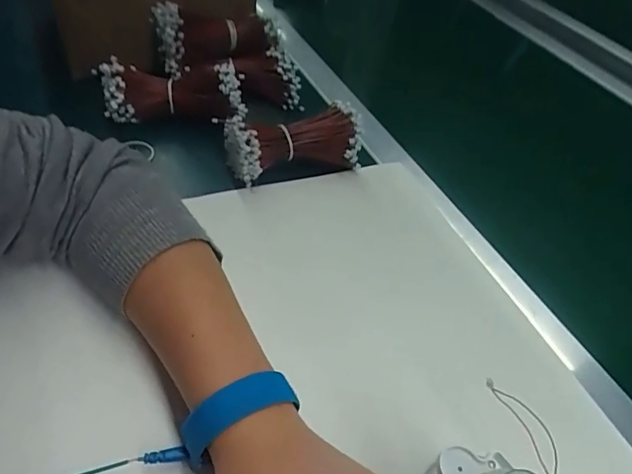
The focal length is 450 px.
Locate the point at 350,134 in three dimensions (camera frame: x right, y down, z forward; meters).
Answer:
(0.031, -0.093, 0.408)

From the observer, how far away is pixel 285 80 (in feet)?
1.55

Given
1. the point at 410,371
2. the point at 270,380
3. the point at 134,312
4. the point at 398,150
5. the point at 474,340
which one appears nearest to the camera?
the point at 270,380

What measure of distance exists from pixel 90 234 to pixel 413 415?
320 mm

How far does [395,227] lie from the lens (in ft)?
1.29

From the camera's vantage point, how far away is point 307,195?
1.343ft

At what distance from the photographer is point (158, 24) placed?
0.44 meters

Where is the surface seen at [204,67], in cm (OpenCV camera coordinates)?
(-10.8, -16.5, 43.6)

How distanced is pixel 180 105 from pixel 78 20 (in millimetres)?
140

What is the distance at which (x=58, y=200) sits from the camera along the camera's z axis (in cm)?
26.8

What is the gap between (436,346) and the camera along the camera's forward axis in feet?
1.33

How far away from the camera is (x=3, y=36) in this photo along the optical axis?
452 mm

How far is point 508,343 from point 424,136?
35.9 centimetres

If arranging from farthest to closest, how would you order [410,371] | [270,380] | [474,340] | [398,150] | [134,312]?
[398,150] > [410,371] > [474,340] > [134,312] > [270,380]

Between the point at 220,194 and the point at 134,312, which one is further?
the point at 220,194

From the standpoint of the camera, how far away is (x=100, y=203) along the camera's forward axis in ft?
0.92

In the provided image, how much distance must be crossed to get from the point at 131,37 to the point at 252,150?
19.8cm

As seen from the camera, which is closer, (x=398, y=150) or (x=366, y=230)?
(x=366, y=230)

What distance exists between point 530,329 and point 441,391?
10.4 centimetres

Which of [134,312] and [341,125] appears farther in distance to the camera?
[341,125]

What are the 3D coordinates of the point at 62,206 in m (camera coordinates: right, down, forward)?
(-0.152, -0.018, 0.270)

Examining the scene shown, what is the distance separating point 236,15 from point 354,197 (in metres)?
0.23

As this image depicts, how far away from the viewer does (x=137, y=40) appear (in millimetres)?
448
